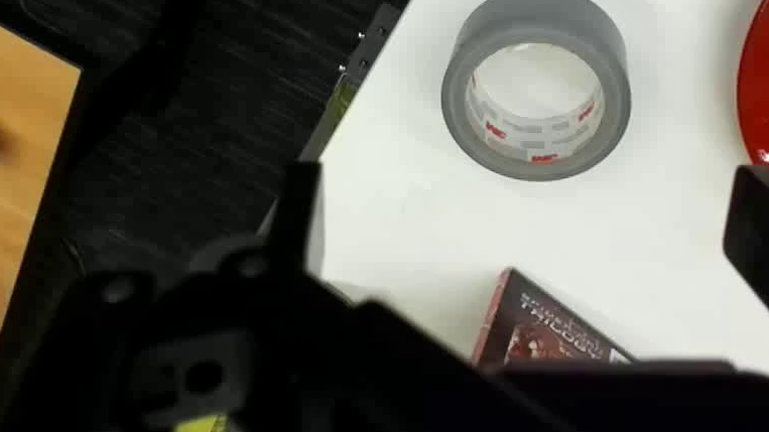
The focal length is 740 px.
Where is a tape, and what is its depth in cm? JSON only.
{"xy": [536, 102], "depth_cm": 45.9}
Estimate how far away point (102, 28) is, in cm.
142.3
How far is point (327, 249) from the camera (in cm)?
56.1
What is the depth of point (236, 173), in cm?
153.6
